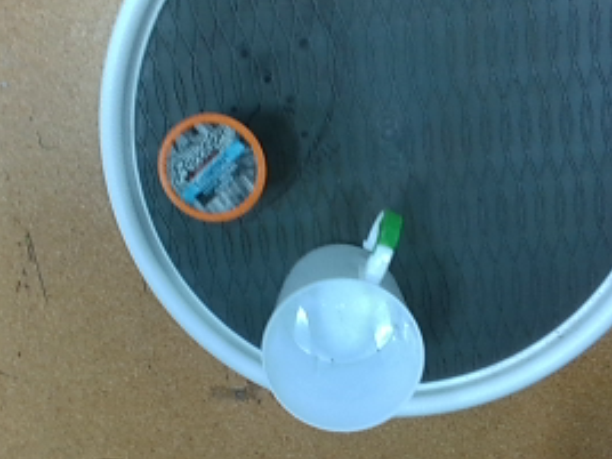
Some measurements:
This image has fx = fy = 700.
Q1. distance camera point (478, 334)
A. 0.392m B. 0.248m
A1. A

Q2. Which is more close to camera, point (122, 384) or point (496, 199)?
A. point (496, 199) B. point (122, 384)
A2. A

Q3. Judging from the image, how far is point (81, 275) from point (478, 334)?
A. 0.614m B. 0.342m C. 0.106m D. 0.190m
A3. B

Q4. Could you tell me how far apart point (572, 393) and point (23, 188) really are?
A. 0.271m B. 0.483m
A4. B

Q5. Identify the one closer to the camera: point (572, 393) or point (462, 62).
A. point (462, 62) B. point (572, 393)
A5. A

